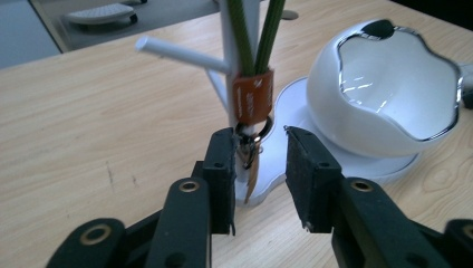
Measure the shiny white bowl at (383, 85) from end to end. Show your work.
Real size ~ 12.1 cm
Edge pixels: (324, 47), (439, 140)
Size in the image = sqrt((439 - 324)**2 + (140 - 47)**2) = 148 px
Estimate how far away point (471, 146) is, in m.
0.27
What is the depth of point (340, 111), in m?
0.20
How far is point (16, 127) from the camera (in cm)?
29.5
